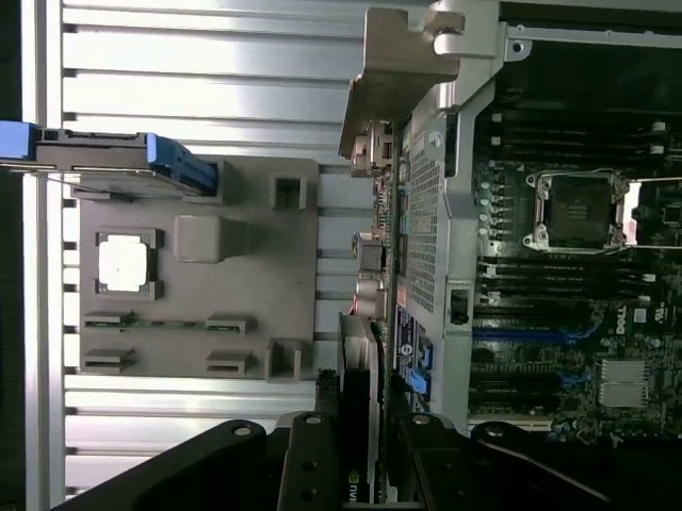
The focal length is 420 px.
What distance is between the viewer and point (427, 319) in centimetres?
27.4

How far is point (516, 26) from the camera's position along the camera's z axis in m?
0.23

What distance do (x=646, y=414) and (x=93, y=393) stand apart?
0.53 metres

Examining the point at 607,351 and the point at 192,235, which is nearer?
the point at 192,235

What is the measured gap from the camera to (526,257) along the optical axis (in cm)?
38.5

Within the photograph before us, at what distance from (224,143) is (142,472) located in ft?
1.16

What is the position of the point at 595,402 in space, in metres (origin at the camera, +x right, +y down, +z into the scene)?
(0.243, 0.136, 0.396)

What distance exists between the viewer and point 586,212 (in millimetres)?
383

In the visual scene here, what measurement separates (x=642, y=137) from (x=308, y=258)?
324mm

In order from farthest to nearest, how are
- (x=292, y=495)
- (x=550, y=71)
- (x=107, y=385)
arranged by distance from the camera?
(x=107, y=385) → (x=550, y=71) → (x=292, y=495)

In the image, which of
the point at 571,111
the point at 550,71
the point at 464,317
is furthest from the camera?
the point at 571,111

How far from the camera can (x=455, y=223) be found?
23.1 cm

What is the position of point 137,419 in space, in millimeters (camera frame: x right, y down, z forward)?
(-196, 155, 403)

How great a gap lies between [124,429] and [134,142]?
299 millimetres

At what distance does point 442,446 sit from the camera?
0.09 metres

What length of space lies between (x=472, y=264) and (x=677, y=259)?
0.29 meters

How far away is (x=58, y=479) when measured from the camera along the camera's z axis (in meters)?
0.41

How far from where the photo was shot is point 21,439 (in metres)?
0.41

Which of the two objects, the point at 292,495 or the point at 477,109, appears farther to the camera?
the point at 477,109

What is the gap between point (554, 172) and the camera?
38.1 cm

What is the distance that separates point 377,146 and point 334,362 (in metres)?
0.30

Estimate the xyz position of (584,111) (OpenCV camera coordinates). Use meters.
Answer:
(0.221, -0.135, 0.376)

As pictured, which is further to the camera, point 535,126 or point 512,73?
point 535,126
